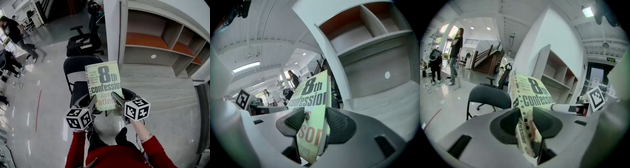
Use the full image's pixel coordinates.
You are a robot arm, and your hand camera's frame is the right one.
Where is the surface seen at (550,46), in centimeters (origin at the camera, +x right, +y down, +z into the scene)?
(19.4, -29.0, 30.5)

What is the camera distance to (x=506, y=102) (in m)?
0.429

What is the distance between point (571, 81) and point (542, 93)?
29.54 inches

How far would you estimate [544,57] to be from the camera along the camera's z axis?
34.6 centimetres

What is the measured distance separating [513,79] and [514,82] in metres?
0.014

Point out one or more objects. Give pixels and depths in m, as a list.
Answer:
- chair (487, 97): 0.375 m
- book (530, 98): 0.129 m

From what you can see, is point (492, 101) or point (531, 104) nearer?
point (531, 104)

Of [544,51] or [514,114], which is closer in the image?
[514,114]

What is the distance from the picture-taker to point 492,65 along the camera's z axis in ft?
8.369

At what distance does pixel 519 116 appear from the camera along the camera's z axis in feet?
0.325

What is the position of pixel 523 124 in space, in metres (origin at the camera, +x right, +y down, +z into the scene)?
(-0.003, 0.090, 0.091)

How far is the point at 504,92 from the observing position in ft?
1.473

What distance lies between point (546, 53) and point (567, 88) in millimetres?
625

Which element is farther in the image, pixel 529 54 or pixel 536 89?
pixel 529 54

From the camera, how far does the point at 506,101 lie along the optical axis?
0.432m

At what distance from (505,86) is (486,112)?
4.454 ft

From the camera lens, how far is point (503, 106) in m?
0.419

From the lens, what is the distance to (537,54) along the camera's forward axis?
0.422 meters
